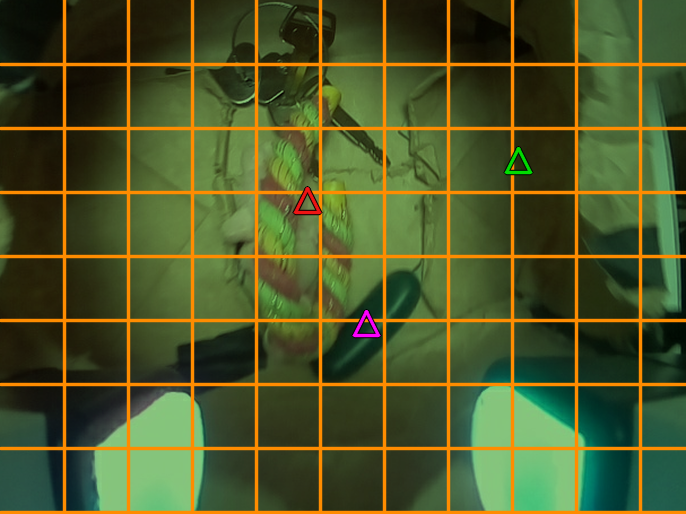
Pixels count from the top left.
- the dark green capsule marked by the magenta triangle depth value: 19.6 centimeters
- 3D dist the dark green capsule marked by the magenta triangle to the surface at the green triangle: 12.4 centimeters
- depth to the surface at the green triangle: 21.0 centimeters
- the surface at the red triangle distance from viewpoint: 17.8 centimeters
